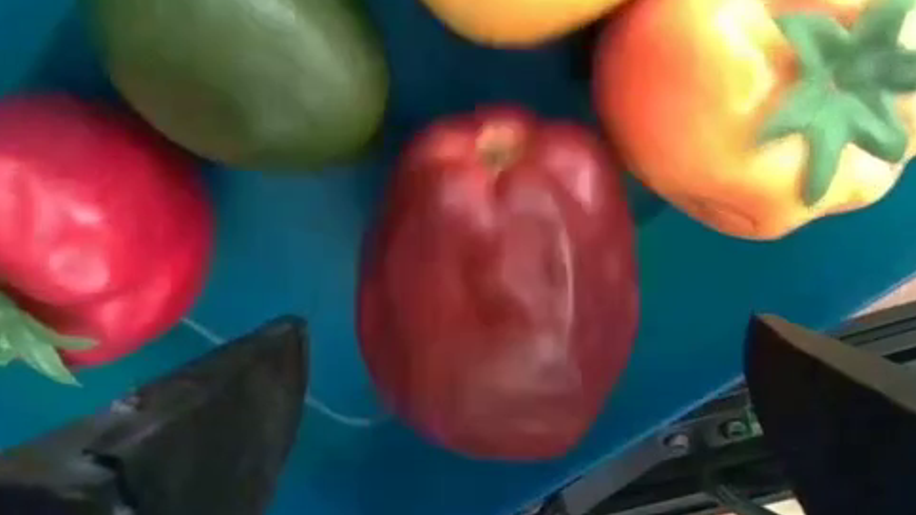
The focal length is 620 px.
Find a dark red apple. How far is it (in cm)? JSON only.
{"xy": [500, 286], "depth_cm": 13.5}
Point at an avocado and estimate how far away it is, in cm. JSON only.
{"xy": [229, 21], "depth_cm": 12.0}
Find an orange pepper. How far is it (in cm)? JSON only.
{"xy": [801, 59], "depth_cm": 11.8}
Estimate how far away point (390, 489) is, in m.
0.226
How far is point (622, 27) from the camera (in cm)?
13.1
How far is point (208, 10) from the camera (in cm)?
11.9
